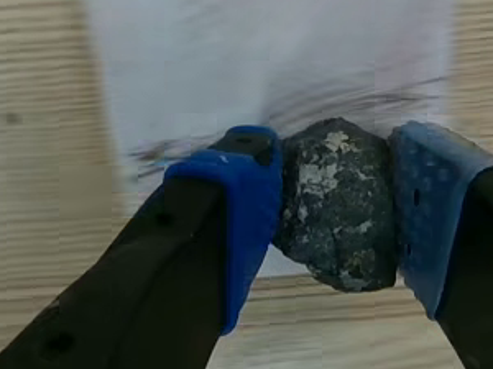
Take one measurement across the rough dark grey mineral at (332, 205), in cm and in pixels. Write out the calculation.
True size ≈ 2.1 cm
Opposite edges: (283, 205), (391, 205)
Size in pixels = 391 - 283 = 108 px
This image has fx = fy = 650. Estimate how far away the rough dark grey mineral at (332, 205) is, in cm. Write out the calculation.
Depth = focal length · true size / size in pixels = 650 · 2.1 / 108 = 12.6 cm
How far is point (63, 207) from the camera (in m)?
0.13
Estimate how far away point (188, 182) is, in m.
0.11
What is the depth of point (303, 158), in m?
0.13
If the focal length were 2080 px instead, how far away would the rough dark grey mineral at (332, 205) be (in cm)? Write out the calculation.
Depth = focal length · true size / size in pixels = 2080 · 2.1 / 108 = 40.4 cm
